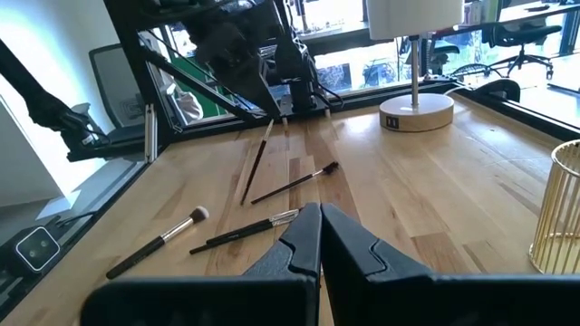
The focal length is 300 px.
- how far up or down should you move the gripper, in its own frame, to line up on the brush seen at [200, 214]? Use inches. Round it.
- It's 6in down.
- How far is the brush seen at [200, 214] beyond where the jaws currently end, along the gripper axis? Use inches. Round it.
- Around 10in forward.
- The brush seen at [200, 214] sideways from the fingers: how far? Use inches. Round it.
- Just about 6in left.
